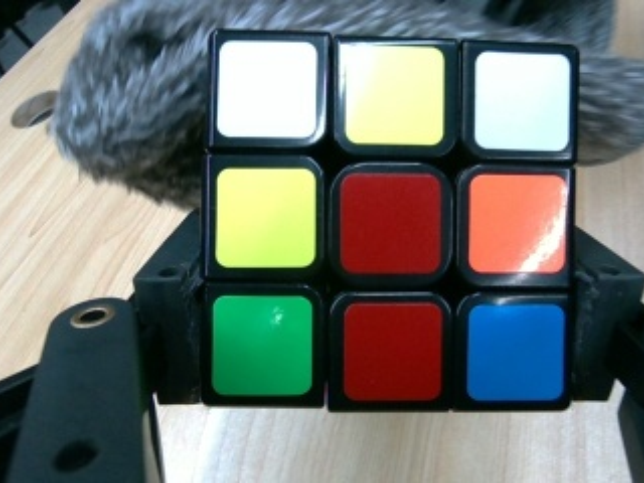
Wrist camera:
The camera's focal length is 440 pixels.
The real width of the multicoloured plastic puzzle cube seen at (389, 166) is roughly 6.4 cm.
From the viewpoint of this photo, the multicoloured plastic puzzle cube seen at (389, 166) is 7.4 cm away.
